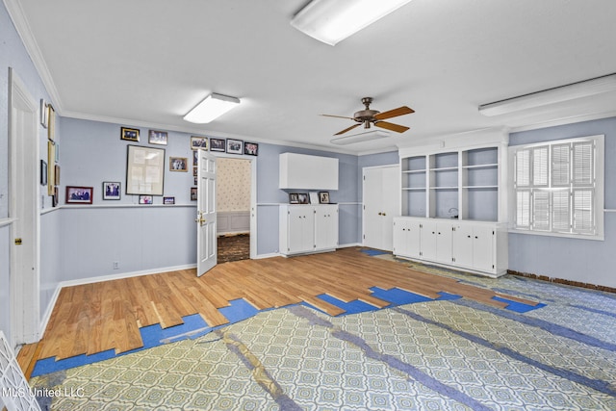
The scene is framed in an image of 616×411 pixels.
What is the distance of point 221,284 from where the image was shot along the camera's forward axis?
14.0 feet

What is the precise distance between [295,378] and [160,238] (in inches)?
148

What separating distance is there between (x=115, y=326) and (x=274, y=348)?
5.29ft

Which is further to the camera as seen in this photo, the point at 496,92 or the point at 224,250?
the point at 224,250

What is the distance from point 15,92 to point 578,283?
21.4 feet

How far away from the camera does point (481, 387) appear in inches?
78.4

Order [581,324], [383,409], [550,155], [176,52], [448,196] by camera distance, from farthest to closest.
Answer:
[448,196], [550,155], [581,324], [176,52], [383,409]

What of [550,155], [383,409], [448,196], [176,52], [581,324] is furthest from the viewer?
[448,196]

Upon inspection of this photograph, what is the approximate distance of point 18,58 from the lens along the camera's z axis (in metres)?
2.11

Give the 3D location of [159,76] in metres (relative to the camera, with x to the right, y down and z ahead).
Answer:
(-1.45, -1.26, 2.95)

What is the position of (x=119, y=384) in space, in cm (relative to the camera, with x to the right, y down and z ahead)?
(-125, 119, 201)

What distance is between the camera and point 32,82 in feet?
8.23

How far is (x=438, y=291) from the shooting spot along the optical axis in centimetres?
402

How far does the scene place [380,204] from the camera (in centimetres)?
723

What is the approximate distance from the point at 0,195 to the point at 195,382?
165cm

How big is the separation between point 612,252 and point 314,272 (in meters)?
4.08

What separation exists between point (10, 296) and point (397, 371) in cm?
281

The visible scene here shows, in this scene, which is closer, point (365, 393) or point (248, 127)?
point (365, 393)

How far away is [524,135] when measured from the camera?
4.81 metres

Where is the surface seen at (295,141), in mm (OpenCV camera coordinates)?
(-251, -1344, 6309)

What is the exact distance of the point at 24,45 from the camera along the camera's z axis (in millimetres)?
2254

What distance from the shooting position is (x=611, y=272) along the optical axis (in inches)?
159
